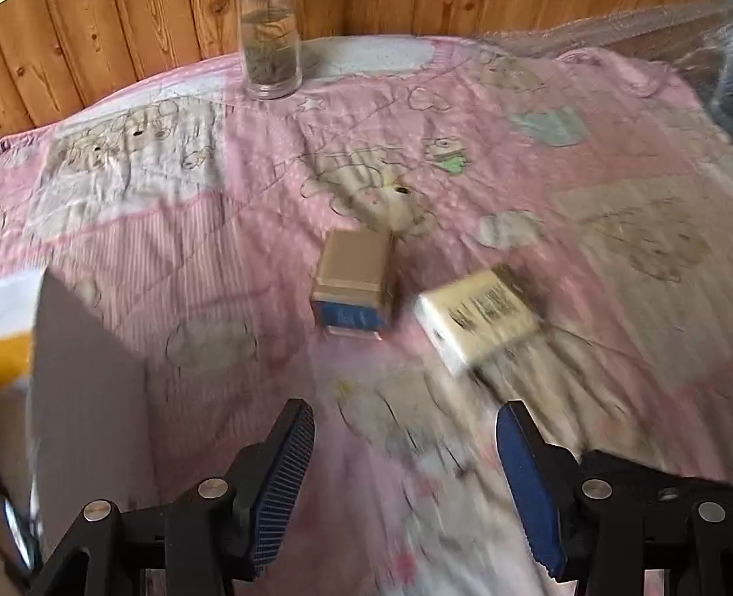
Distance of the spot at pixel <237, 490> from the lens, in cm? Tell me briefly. Around 8.0 centimeters.
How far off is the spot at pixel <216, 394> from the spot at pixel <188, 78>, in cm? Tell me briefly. Looks like 39.0 centimeters.
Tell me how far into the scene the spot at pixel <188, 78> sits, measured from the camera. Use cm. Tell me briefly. 42.0 centimeters from the camera.
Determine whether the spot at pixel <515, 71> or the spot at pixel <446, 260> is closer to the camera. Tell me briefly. Pretty sure it's the spot at pixel <446, 260>.
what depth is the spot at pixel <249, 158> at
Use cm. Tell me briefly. Around 36.3 centimeters.
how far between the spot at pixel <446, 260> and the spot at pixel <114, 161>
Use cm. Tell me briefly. It's about 35.9 centimeters.
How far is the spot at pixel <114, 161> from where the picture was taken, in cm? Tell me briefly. Estimated at 36.7 centimeters.
